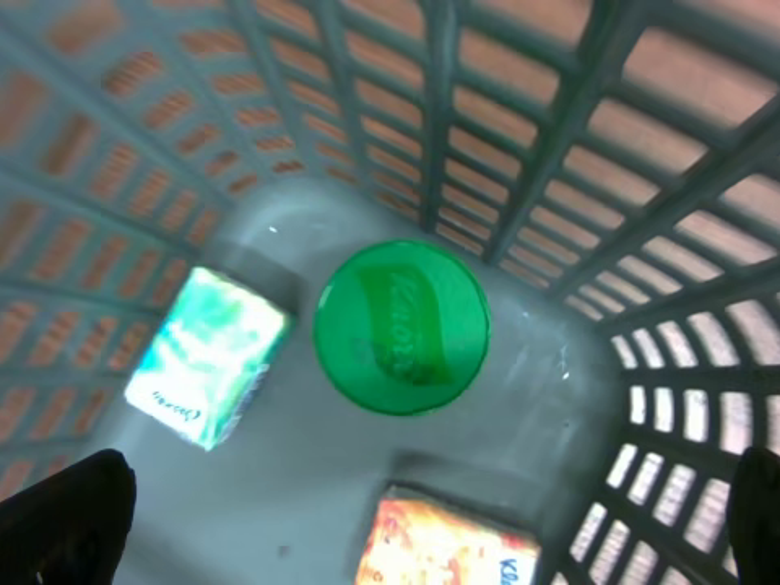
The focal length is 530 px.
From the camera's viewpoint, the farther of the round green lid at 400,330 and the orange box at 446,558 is the orange box.
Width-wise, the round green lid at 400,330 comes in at 6.1 cm.
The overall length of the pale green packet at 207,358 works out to 7.6 cm.
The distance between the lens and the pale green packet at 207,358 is 25.1 cm.
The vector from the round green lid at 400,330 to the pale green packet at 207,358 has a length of 12.0 cm.
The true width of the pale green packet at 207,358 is 5.4 cm.
